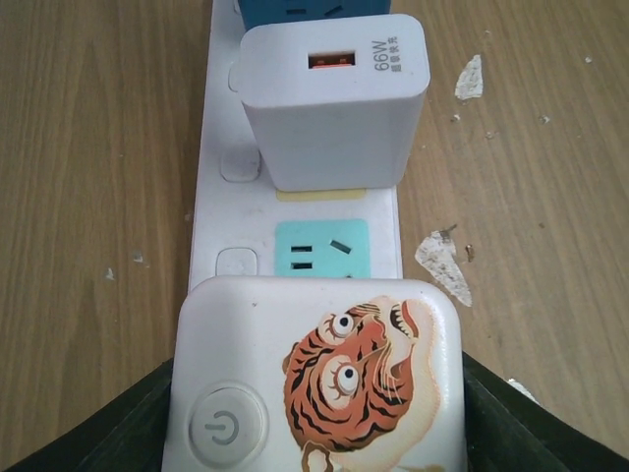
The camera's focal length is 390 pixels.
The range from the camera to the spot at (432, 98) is 191 mm.
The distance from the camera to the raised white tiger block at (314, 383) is 71 mm.
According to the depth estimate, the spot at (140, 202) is 183 mm from the camera.
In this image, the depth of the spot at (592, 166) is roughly 176 mm.
